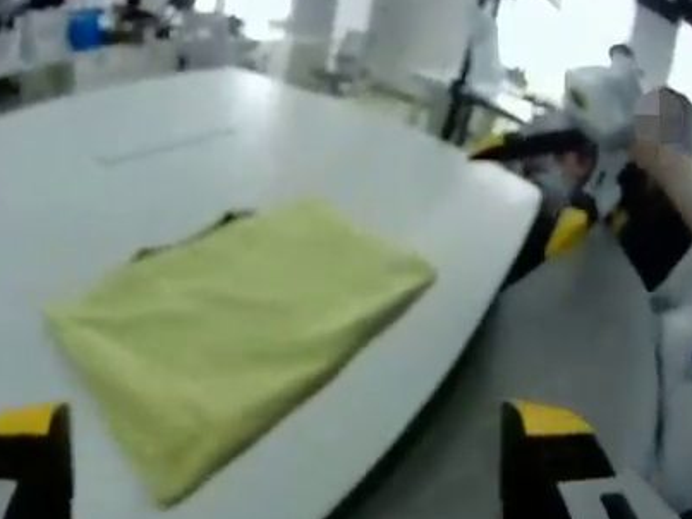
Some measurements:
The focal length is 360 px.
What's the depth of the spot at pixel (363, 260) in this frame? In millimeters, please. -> approx. 426 mm
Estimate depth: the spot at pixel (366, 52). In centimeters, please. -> approx. 398.7 cm
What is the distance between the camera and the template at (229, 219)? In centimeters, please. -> approx. 42.8 cm
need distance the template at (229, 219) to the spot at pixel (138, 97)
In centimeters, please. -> approx. 68.8 cm
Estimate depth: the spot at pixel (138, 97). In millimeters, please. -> approx. 810 mm
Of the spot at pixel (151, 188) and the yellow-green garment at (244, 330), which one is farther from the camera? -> the spot at pixel (151, 188)
